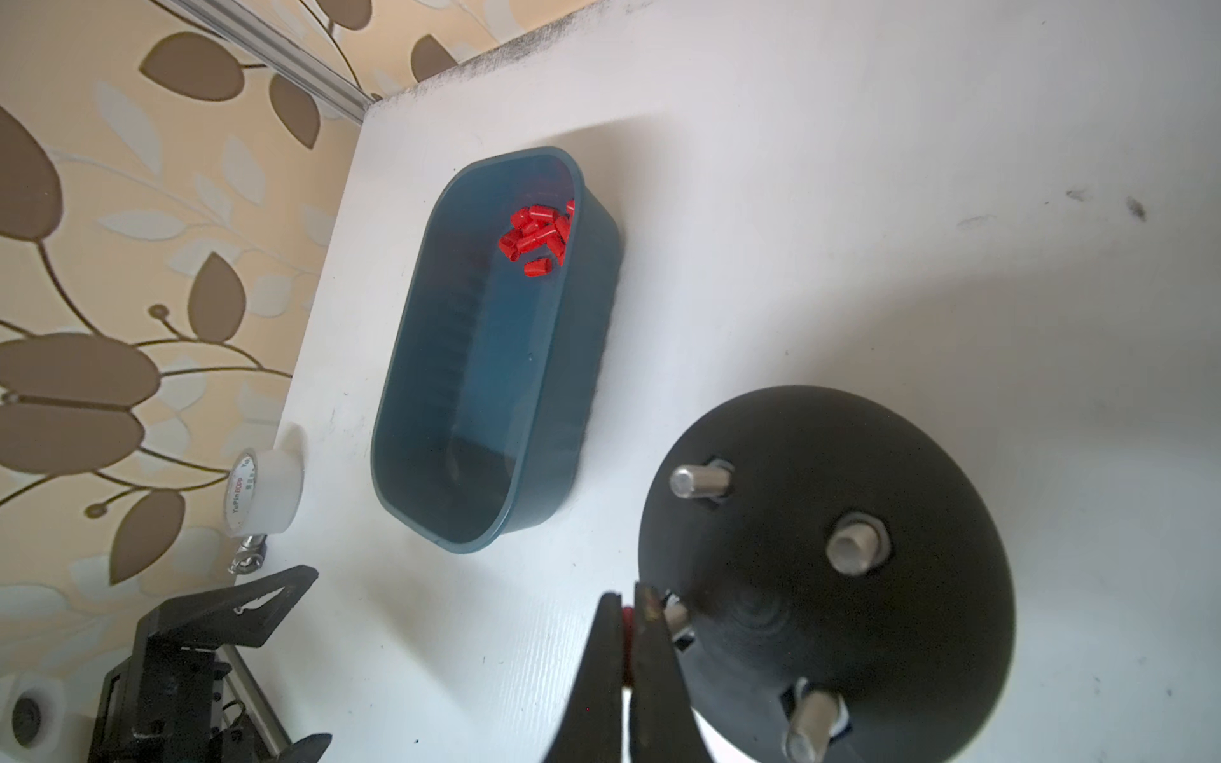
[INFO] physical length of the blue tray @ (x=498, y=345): 25cm.
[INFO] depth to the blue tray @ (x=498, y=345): 36cm.
